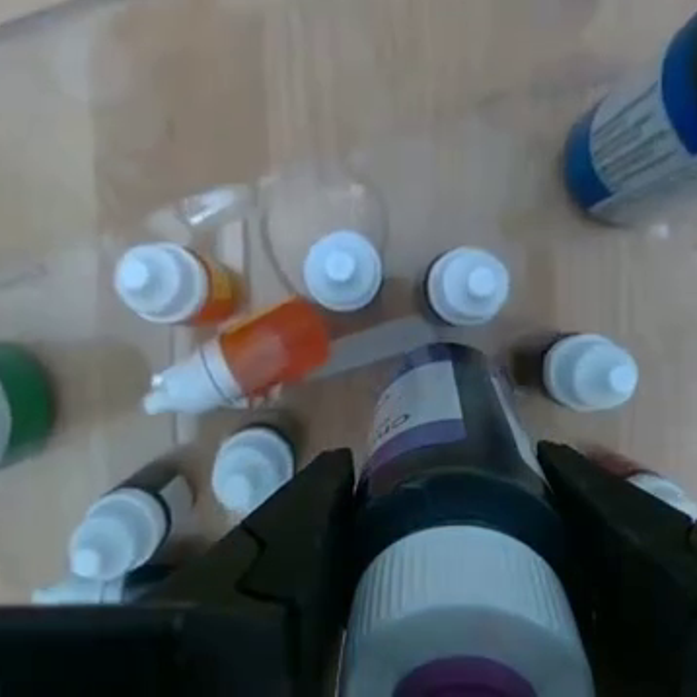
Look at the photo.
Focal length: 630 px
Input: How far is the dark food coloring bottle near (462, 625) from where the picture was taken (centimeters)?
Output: 6.5 cm
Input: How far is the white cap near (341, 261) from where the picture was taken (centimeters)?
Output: 13.5 cm
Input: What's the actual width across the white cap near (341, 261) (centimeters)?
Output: 1.7 cm
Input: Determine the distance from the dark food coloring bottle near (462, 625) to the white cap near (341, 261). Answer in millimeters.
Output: 86 mm
